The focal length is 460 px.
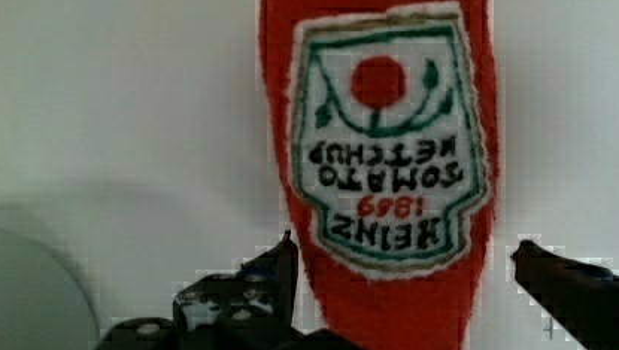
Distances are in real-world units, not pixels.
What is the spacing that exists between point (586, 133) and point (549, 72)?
2.8 cm

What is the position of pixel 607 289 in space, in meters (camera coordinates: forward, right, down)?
(0.120, 0.078, 0.030)

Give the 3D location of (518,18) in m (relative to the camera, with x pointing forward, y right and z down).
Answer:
(0.180, 0.082, -0.062)

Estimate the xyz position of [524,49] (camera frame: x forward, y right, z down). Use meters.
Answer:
(0.180, 0.084, -0.049)

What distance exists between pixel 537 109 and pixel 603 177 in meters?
0.037

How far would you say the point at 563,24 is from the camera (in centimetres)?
18.0

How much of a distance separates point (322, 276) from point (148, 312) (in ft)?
0.269

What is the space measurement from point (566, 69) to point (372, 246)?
0.111 meters

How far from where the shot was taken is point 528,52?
0.590 ft

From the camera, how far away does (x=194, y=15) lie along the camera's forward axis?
17.8 centimetres

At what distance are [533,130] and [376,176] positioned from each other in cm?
8.4

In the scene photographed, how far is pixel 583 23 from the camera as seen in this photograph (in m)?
0.180

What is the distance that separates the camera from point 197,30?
0.178 m

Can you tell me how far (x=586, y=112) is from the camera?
0.179m

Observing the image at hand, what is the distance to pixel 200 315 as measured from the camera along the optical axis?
105 millimetres

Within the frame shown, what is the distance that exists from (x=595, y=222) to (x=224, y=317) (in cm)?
15.2

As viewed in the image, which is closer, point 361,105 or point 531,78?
point 361,105

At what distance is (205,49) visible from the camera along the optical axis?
0.179 m

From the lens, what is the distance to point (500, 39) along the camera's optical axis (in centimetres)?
18.0
